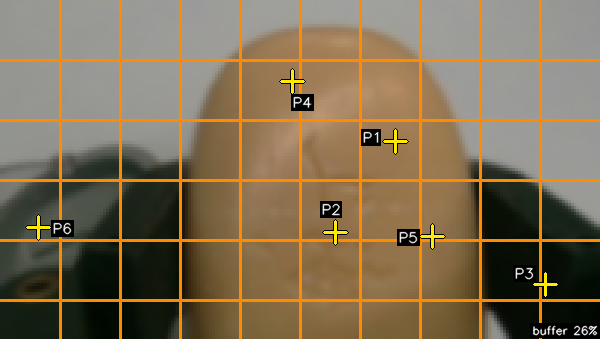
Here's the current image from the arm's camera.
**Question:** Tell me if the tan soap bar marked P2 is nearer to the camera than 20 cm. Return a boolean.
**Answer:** True

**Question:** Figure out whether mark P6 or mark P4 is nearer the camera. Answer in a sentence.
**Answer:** In this photo, of mark P4 and mark P6, the one closer to the camera is mark P4.

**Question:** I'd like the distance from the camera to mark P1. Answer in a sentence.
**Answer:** In this image, the depth of mark P1 is roughly 8.6 cm.

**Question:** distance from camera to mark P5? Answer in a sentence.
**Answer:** From where the picture was taken, mark P5 is about 8.1 cm away.

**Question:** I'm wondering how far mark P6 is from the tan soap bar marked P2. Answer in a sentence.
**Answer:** distance from the tan soap bar marked P2 to mark P6 is roughly 16.7 cm

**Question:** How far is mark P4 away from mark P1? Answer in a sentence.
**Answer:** The direct distance between mark P4 and mark P1 works out to 2.3 cm.

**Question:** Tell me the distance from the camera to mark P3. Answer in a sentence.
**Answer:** Relative to the camera, mark P3 sits at a depth of 7.4 cm.

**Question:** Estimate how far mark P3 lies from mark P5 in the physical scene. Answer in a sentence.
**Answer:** Measured point to point, mark P5 and mark P3 are 1.8 cm apart.

